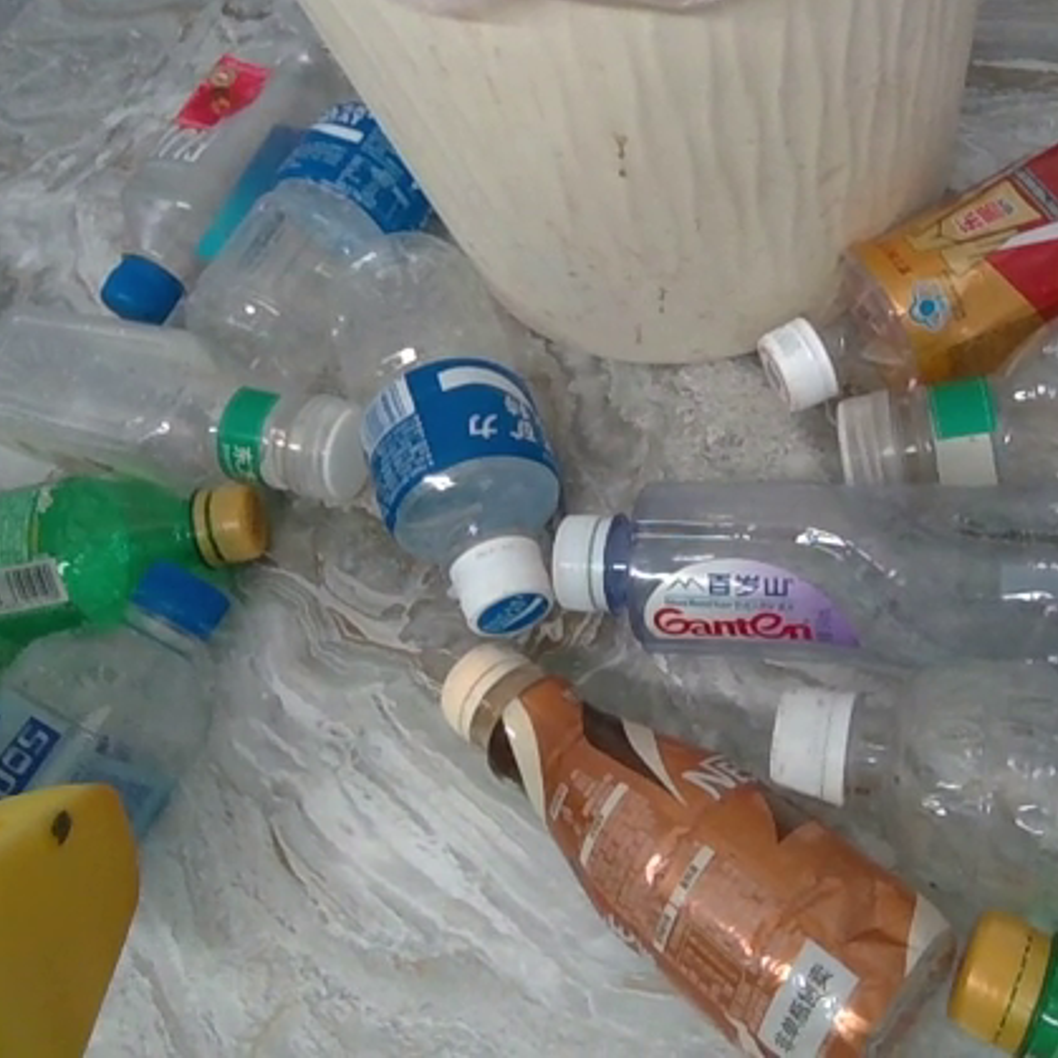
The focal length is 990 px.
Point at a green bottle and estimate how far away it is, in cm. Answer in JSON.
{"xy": [51, 559], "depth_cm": 35.6}
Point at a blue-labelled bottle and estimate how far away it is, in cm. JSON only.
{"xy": [112, 705], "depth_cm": 33.8}
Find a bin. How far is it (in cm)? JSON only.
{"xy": [657, 167], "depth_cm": 29.3}
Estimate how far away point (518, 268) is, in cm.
36.7
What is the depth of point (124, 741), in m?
0.34
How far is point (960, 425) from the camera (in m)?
0.31
